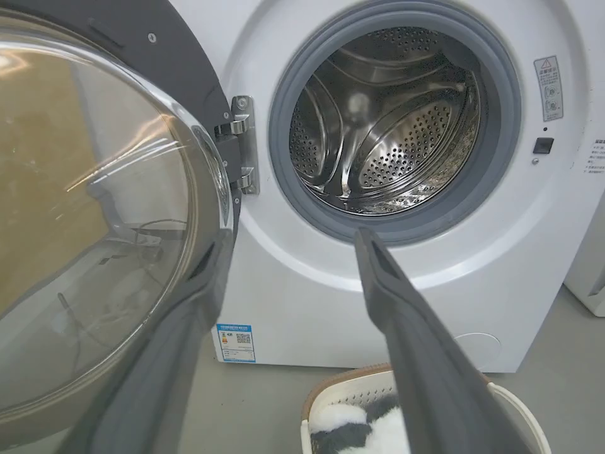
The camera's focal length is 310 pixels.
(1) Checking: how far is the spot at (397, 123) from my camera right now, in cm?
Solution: 76.1cm
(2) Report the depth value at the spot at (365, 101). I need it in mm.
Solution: 745mm
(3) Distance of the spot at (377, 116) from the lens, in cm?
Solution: 75.8cm
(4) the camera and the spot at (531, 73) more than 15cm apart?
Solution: Yes
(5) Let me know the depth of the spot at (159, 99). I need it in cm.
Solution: 23.3cm
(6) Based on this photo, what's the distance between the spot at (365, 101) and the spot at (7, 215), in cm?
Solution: 71.3cm
